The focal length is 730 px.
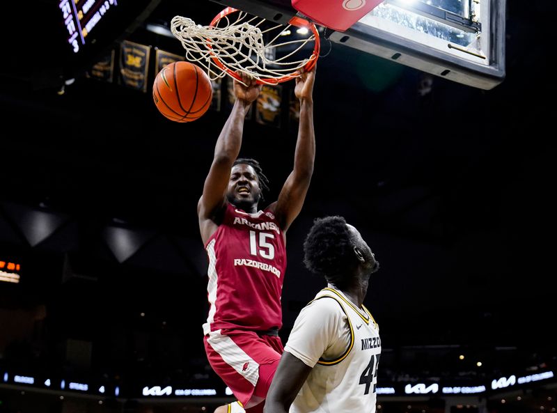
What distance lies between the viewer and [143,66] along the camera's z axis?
12.6 metres

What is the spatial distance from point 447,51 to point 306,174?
3.36 ft

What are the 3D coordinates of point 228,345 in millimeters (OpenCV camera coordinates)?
(-230, 635, 3314)

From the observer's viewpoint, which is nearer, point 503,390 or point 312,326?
point 312,326

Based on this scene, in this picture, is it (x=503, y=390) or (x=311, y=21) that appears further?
(x=503, y=390)

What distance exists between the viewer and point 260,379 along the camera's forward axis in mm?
3172

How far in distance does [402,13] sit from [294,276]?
39.6ft

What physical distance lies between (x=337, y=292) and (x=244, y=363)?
784 millimetres

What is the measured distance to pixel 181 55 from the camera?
13.2 metres

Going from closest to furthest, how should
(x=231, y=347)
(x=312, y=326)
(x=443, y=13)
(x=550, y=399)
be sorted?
(x=312, y=326)
(x=231, y=347)
(x=443, y=13)
(x=550, y=399)

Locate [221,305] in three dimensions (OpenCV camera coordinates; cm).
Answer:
(-27, 46, 341)

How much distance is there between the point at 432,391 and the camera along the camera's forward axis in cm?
1331

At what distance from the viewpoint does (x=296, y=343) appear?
2.47 m

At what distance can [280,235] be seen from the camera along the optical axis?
377 cm

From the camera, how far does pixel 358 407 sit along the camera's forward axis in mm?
2553

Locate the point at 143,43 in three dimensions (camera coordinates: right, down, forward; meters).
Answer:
(-2.35, -2.84, 12.67)

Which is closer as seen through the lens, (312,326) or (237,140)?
(312,326)

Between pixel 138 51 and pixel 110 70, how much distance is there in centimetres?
59

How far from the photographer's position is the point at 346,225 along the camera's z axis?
9.15 ft

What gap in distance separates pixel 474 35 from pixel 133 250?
1218cm

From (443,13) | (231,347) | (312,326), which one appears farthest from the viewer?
(443,13)

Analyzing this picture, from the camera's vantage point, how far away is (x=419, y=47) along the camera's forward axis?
3.83 metres

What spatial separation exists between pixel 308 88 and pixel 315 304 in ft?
5.44
